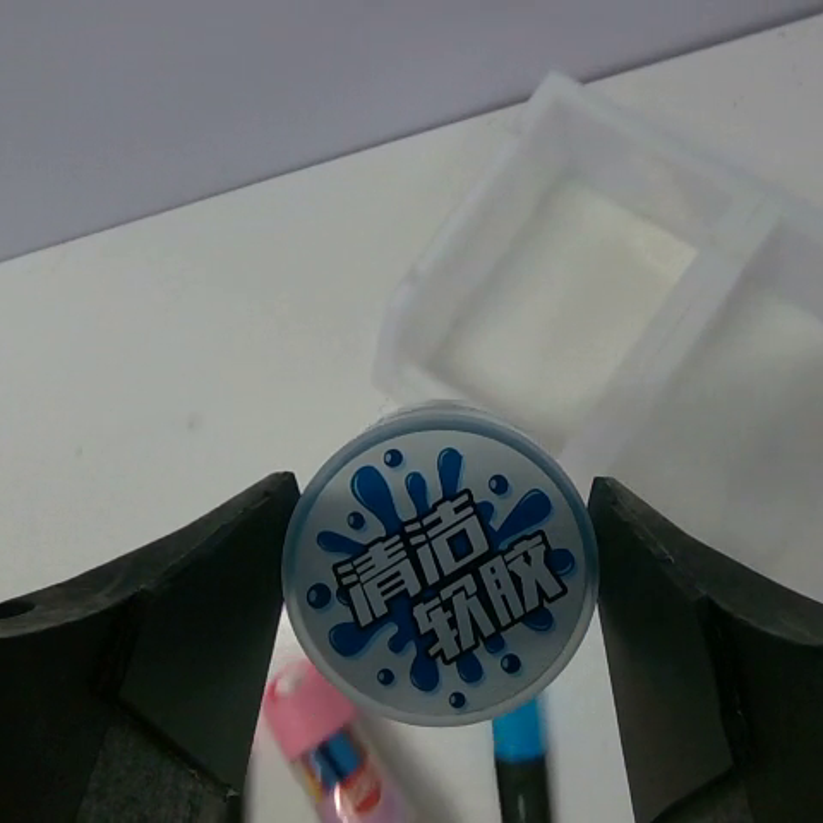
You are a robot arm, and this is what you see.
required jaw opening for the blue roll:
5.7 centimeters.
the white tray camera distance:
33.2 centimeters.
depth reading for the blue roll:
12.1 centimeters.
